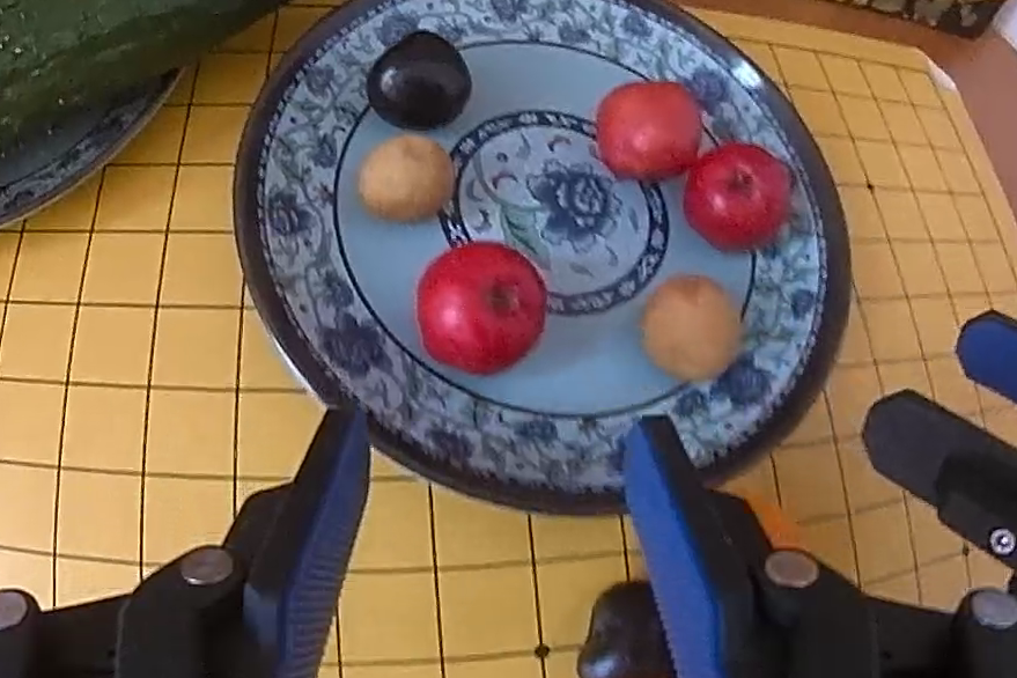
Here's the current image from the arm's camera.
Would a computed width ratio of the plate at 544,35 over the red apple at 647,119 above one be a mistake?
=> no
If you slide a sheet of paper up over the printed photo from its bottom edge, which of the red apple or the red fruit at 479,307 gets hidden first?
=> the red fruit
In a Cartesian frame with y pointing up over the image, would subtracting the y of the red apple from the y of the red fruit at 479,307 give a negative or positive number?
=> negative
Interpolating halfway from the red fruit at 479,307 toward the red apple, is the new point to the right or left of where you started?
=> right
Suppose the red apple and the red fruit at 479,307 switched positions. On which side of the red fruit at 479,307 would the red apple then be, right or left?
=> left
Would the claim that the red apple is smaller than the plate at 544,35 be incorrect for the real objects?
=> no
